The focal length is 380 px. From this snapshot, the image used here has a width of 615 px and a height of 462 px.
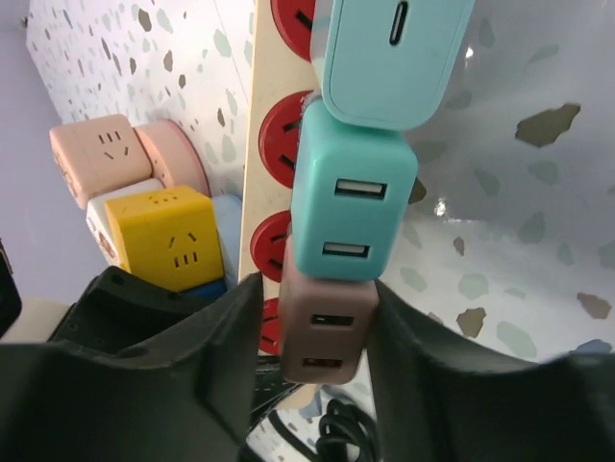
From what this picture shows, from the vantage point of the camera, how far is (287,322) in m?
0.119

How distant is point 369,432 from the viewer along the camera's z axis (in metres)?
0.284

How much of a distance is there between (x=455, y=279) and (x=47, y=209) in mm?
767

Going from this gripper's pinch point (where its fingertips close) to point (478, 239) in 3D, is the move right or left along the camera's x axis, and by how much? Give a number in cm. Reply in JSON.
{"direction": "right", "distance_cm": 6.8}

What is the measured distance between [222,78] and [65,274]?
654 millimetres

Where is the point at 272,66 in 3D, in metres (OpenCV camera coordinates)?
(-0.014, -0.055, 0.123)

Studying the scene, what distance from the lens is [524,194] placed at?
0.440ft

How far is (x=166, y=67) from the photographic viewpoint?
0.960 feet

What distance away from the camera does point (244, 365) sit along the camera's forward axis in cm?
11.2

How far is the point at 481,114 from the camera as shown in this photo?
0.438 ft

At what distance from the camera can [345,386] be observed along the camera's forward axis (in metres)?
0.289

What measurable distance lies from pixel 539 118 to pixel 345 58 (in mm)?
76

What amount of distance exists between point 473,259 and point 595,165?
0.192 ft

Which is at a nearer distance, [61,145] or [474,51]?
[474,51]

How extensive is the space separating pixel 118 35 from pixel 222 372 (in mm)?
359

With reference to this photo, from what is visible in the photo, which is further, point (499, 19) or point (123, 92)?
point (123, 92)

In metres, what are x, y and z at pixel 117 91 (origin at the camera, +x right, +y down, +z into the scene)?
(-0.208, -0.153, 0.395)

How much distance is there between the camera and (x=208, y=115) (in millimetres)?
276

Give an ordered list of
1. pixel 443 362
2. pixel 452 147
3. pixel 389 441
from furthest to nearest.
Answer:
pixel 452 147
pixel 389 441
pixel 443 362

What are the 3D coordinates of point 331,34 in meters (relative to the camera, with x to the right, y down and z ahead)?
(0.003, -0.043, 0.080)

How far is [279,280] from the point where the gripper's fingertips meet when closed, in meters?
0.018

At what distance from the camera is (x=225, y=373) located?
0.090 meters

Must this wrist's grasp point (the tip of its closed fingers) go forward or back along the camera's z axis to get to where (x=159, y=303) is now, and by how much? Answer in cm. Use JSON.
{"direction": "forward", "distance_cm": 6.3}

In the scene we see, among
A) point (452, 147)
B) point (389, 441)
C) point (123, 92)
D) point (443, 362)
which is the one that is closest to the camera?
point (443, 362)

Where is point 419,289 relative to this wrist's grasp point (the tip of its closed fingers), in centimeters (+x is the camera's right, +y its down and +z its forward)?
(5.4, 0.8, 4.1)

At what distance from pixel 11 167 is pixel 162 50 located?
1.836ft

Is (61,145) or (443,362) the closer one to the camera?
(443,362)
